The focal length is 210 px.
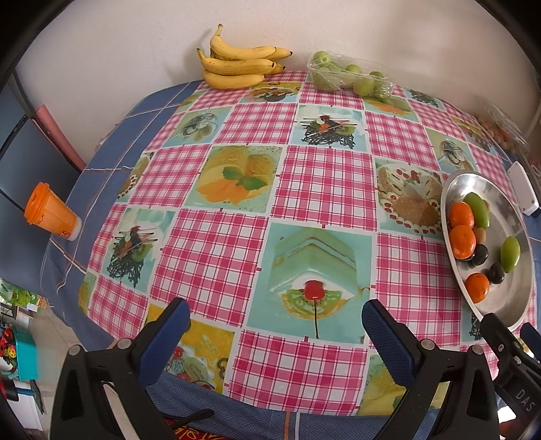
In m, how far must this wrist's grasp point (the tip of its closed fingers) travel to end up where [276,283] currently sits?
0.075

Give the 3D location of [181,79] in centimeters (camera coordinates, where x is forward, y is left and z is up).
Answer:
(48.0, 30.1, 51.6)

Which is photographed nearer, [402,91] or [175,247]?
[175,247]

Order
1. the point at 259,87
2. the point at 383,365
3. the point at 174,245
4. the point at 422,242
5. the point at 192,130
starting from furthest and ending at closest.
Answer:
the point at 259,87
the point at 192,130
the point at 174,245
the point at 422,242
the point at 383,365

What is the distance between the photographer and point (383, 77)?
1.039 feet

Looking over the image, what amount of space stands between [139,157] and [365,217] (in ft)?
1.381

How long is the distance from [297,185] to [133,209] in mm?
258

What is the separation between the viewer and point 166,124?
37.5cm

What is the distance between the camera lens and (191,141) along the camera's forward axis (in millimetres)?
322

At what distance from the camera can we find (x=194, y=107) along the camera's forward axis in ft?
1.254

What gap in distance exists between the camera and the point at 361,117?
0.299 m

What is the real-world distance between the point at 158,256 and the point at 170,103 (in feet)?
1.507

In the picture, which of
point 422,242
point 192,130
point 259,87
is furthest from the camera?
point 259,87

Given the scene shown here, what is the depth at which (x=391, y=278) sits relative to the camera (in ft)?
0.627

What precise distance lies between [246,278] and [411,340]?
0.169m

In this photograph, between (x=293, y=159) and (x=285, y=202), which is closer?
(x=285, y=202)

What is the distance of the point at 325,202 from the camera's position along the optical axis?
0.238 meters

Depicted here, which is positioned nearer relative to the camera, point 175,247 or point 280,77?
point 175,247

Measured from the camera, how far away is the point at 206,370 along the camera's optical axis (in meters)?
0.171

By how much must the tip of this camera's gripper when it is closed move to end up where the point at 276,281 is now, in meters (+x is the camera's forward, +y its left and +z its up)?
(0.075, -0.003, -0.008)

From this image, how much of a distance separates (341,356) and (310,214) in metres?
0.155

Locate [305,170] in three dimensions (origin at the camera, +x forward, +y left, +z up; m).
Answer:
(0.262, -0.041, 0.090)

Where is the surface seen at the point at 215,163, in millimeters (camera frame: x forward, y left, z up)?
(288, 87, 111)

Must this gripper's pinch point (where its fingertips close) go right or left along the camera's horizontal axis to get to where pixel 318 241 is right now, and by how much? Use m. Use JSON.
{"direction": "right", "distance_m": 0.047}

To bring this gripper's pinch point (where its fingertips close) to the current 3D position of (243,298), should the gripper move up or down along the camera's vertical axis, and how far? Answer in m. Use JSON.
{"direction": "down", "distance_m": 0.026}

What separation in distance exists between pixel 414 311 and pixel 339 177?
0.604ft

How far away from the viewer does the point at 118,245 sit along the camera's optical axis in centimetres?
25.1
